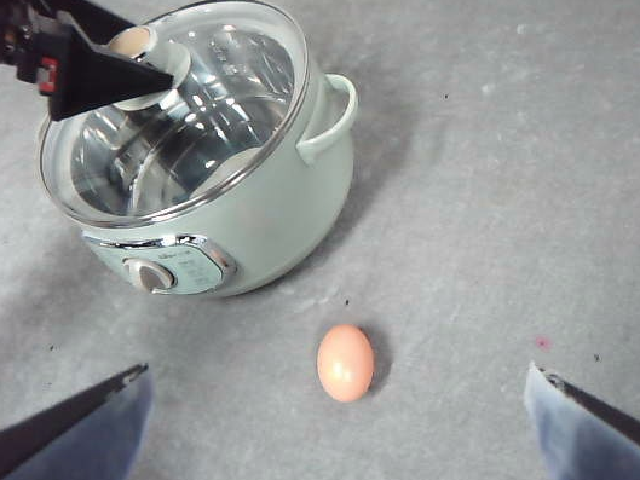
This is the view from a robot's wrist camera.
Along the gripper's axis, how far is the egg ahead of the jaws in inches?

Looks like 9.0 inches.

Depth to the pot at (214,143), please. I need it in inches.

I'd say 20.9 inches.

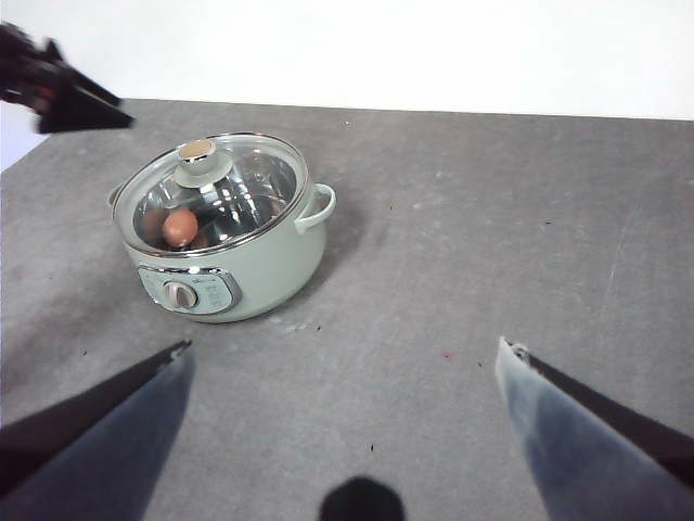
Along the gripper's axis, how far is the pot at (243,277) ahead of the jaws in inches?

Looks like 15.3 inches.

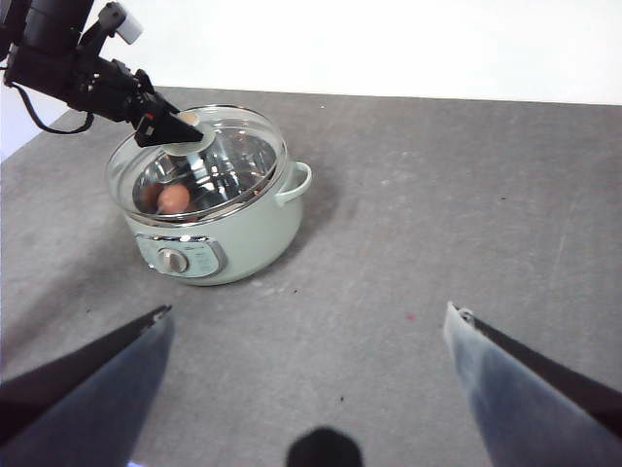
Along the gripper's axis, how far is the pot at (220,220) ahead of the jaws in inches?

Looks like 14.9 inches.

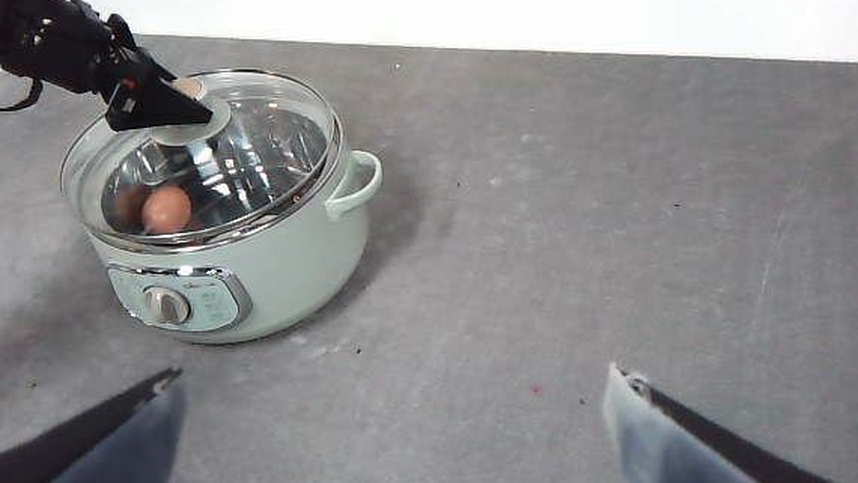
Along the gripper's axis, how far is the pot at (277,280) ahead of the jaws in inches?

Looks like 15.6 inches.

